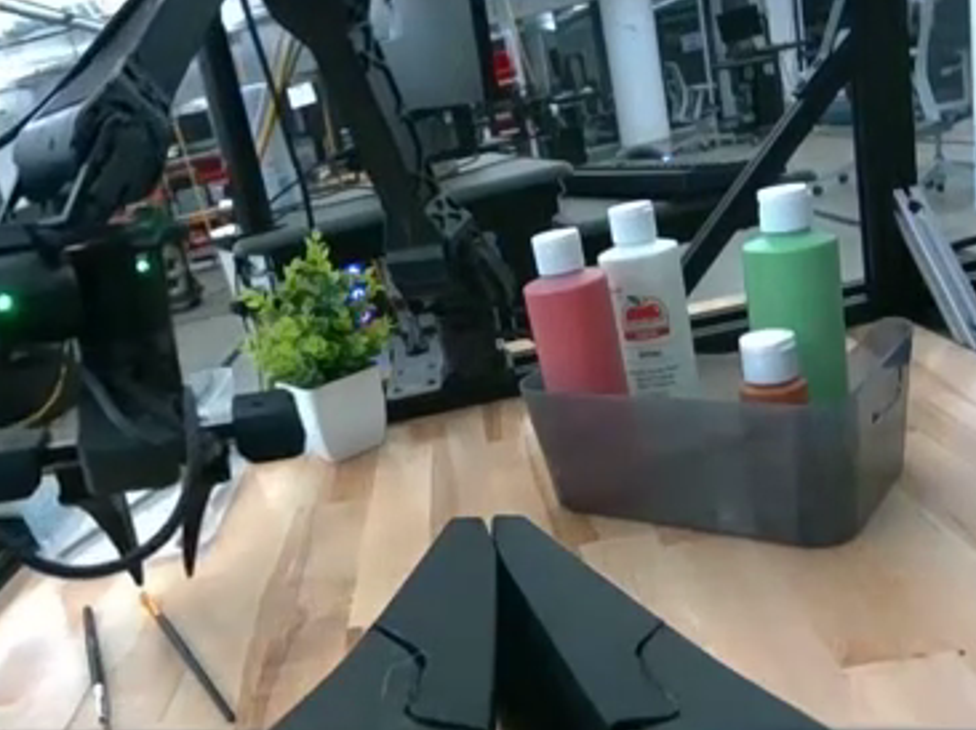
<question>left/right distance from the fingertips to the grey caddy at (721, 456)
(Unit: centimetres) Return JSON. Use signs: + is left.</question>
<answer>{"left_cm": -15.0}</answer>
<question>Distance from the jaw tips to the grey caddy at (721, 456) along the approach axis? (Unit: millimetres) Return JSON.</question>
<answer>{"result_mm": 315}</answer>
